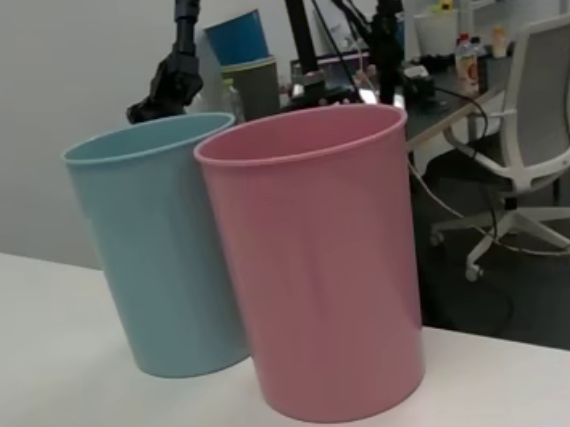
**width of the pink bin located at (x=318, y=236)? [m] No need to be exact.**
0.14 m

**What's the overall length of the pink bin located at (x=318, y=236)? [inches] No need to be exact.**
10 in

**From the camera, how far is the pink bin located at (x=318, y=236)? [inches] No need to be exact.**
17 in

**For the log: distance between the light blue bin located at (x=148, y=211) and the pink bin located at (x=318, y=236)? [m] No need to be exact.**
0.17 m

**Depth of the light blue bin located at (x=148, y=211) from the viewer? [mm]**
538 mm

